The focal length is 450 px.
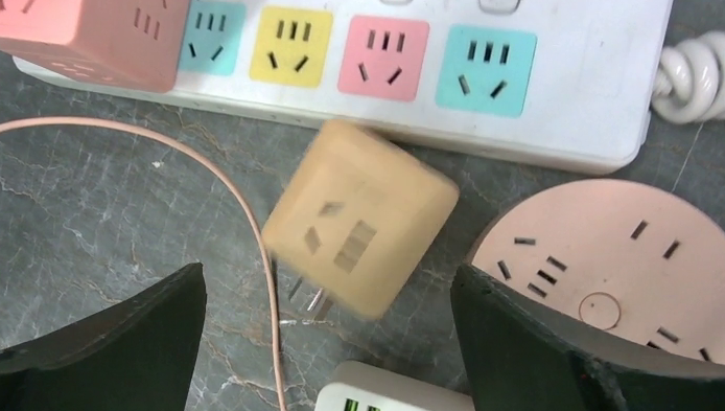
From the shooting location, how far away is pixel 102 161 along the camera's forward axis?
0.249m

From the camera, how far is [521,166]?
209mm

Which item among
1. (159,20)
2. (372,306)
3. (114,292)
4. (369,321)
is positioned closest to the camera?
(372,306)

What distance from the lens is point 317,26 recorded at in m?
0.197

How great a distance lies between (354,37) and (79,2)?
0.103 meters

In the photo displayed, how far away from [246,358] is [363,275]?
105mm

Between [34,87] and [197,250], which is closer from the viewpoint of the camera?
[197,250]

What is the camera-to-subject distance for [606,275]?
0.173m

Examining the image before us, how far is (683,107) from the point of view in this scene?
18.2 cm

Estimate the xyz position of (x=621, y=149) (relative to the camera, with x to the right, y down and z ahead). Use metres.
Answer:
(0.095, -0.021, 0.173)

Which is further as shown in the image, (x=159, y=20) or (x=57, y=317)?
(x=57, y=317)

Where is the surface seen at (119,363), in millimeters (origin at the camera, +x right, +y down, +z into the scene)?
(-48, 31, 85)

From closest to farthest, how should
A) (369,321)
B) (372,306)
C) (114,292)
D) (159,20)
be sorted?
(372,306), (159,20), (369,321), (114,292)

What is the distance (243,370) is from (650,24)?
231 millimetres

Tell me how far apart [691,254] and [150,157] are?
0.250 metres

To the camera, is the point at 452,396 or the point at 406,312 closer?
the point at 452,396

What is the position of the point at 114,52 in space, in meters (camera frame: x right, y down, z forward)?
(-0.096, -0.059, 0.170)

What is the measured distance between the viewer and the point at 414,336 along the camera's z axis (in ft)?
0.697

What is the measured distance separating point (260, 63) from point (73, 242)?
156 millimetres

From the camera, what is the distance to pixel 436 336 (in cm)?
21.1

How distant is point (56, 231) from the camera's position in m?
0.252

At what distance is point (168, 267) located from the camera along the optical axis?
23.8 cm
